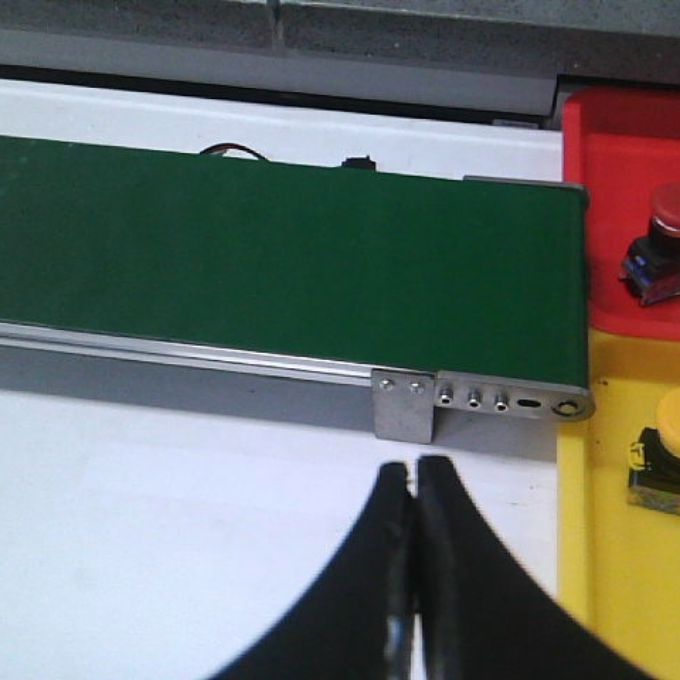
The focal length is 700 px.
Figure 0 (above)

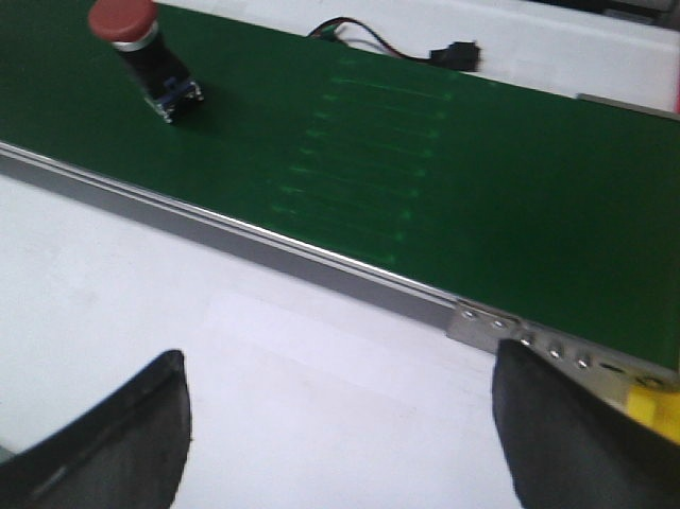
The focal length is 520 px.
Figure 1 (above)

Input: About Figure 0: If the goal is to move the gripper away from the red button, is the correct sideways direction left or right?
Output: Left.
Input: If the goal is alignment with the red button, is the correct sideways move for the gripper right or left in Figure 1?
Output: Left.
